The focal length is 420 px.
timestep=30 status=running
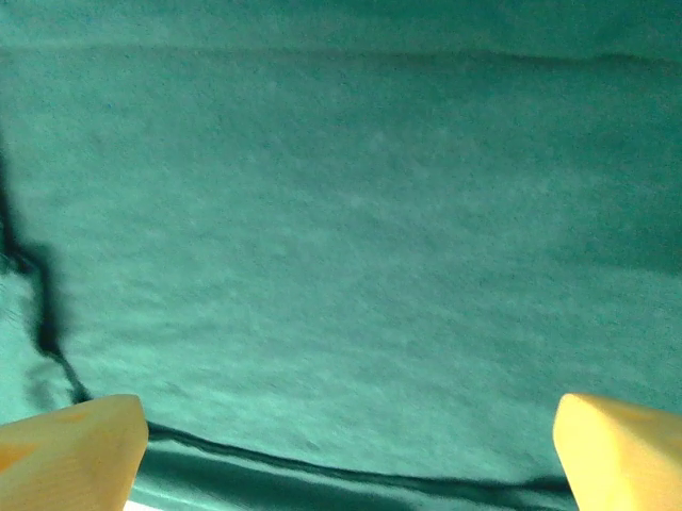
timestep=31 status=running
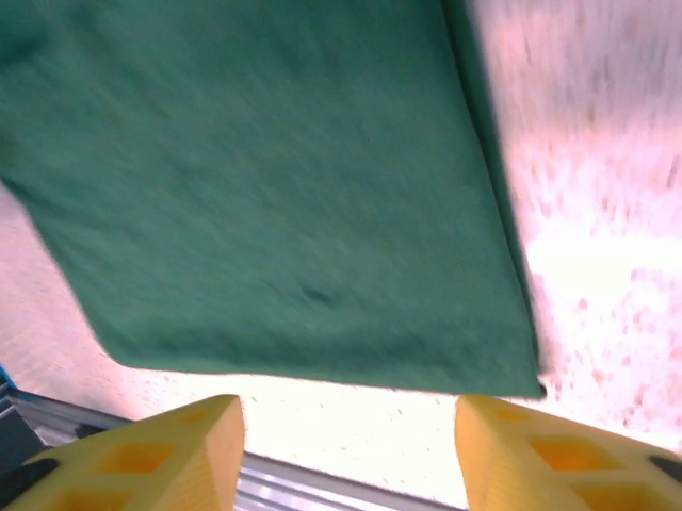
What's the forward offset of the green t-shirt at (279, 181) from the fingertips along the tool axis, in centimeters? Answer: 12.0 cm from the fingertips.
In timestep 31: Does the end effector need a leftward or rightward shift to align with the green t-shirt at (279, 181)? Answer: Left, judging by the image.
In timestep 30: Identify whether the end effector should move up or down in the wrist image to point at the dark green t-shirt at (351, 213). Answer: Should be up.
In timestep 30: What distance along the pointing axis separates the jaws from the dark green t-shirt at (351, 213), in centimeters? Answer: Something like 5.4 cm.
